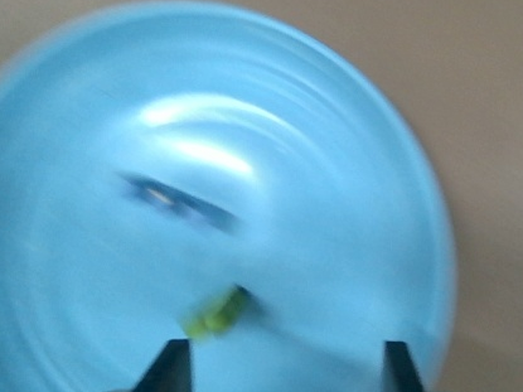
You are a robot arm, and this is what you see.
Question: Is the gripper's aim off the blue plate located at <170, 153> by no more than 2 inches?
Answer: no

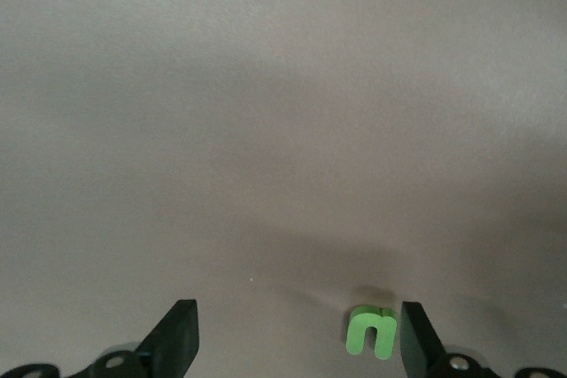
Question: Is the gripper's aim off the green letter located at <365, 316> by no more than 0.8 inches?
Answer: no

